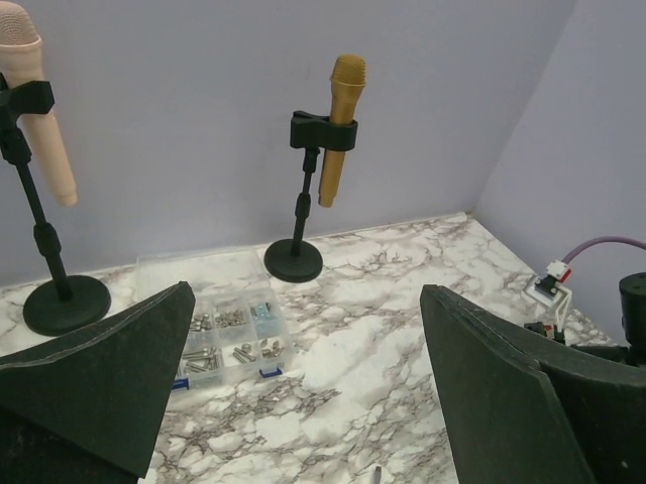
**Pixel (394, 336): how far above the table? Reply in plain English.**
Its height is 0.0 cm.

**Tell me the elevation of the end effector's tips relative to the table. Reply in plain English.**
The drop is 39.2 cm.

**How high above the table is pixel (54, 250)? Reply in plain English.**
Its height is 11.3 cm.

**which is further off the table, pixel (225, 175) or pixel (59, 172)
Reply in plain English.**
Pixel (59, 172) is higher.

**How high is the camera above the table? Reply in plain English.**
It's 50.1 cm up.

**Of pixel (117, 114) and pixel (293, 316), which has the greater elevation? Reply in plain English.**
It's pixel (117, 114).

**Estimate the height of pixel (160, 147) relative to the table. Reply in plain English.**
It's 21.0 cm up.

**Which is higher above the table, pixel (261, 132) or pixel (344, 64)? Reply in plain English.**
It's pixel (344, 64).

